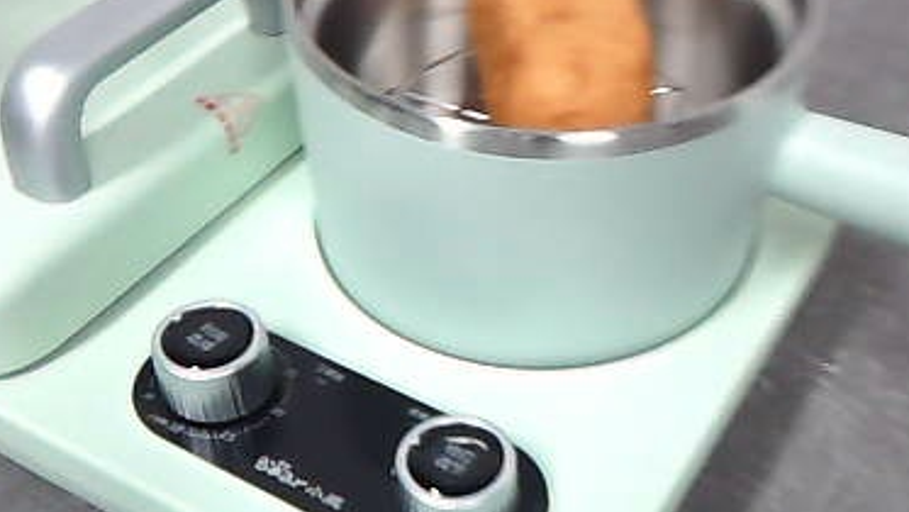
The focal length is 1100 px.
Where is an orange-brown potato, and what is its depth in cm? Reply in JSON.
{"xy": [561, 35], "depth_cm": 31.8}
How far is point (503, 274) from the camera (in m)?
0.313
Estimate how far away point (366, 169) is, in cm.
30.9
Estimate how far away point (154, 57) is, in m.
0.374
